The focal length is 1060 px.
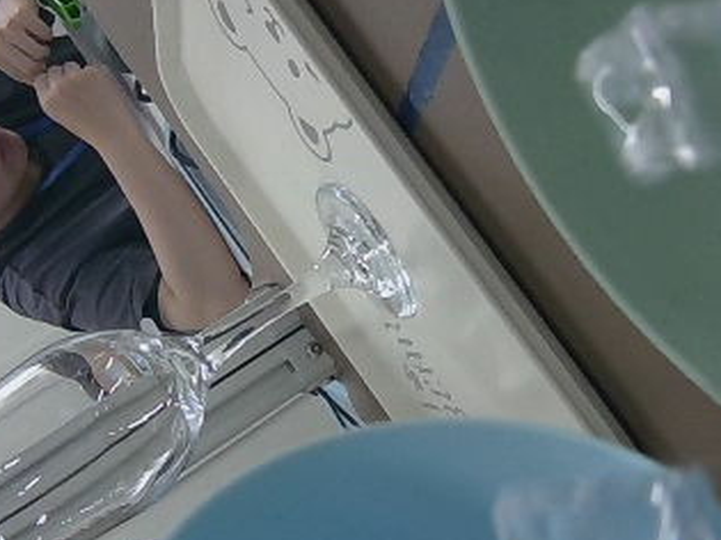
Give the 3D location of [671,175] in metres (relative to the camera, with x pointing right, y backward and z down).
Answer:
(0.053, -0.182, -0.016)

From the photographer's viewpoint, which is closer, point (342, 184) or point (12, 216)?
point (342, 184)

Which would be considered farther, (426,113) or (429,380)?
(429,380)

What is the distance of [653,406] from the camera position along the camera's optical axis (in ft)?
1.07

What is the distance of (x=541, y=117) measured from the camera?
0.594ft

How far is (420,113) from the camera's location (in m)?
0.35

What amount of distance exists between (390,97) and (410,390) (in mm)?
219

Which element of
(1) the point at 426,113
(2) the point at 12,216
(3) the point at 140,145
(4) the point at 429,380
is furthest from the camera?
(2) the point at 12,216

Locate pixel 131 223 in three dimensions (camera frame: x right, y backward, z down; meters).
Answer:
(-0.302, -1.411, -0.062)

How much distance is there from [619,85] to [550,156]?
0.02m

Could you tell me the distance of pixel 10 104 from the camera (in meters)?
1.45

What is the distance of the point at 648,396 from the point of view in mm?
324

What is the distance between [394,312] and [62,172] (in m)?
1.06

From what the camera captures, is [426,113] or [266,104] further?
[266,104]

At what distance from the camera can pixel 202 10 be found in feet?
1.59

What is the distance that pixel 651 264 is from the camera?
7.08 inches

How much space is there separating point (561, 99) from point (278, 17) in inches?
9.58

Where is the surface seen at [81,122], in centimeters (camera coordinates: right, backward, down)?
(-32.1, -122.9, -17.0)

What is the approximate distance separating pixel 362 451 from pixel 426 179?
7.11 inches

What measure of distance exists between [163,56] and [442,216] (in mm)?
248

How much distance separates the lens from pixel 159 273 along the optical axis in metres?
1.35

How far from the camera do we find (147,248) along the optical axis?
139.3 centimetres

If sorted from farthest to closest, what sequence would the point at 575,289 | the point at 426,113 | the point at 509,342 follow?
the point at 509,342, the point at 426,113, the point at 575,289
